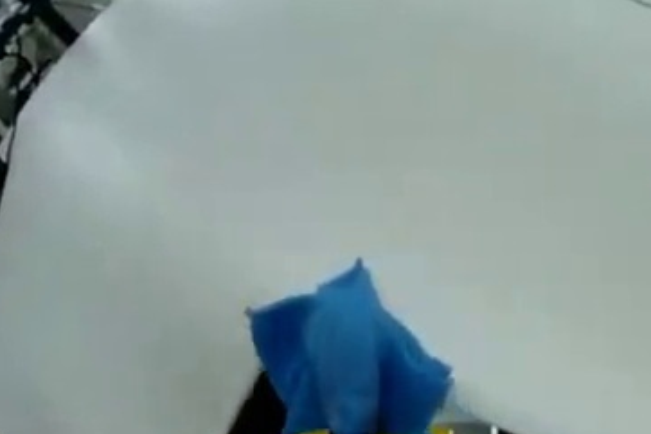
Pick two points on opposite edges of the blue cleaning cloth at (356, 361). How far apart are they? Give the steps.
Actual size ≈ 5.3 cm
Edge pixels: (275, 387), (418, 342)
Size in pixels = √((418 − 275)² + (387 − 342)²) = 150 px
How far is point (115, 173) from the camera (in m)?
0.23
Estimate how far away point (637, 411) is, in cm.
10.9
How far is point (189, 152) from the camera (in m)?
0.21
